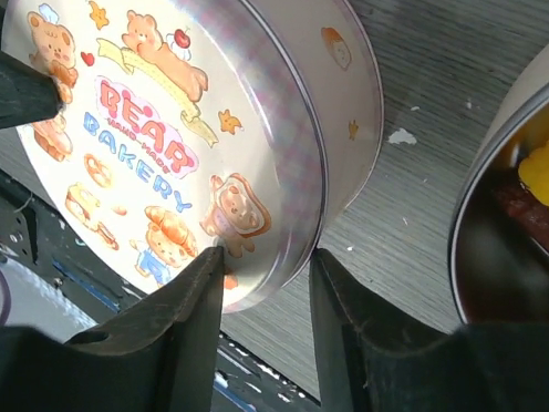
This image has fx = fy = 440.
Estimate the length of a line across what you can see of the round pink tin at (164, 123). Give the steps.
Physical size ≈ 13.5 cm
Edges: (30, 125), (381, 122)
Size in the image = √((381 - 30)² + (125 - 122)²) = 351 px
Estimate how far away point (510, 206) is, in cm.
12.6
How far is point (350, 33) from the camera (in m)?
0.144
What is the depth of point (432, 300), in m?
0.198
